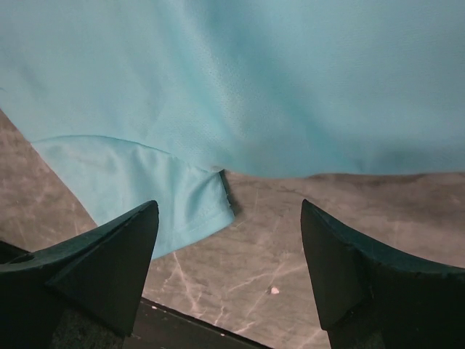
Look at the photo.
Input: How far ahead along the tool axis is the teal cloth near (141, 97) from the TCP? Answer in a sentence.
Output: The forward offset of the teal cloth near (141, 97) from the gripper's fingertips along the gripper's pointing direction is 7.9 centimeters.
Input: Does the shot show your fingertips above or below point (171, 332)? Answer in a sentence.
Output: In the shot, the fingertips are above point (171, 332).
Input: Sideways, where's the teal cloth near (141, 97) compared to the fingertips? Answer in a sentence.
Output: The left/right gap between the gripper fingers and the teal cloth near (141, 97) measures 6.0 centimeters to the left.
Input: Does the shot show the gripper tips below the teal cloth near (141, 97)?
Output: Yes.
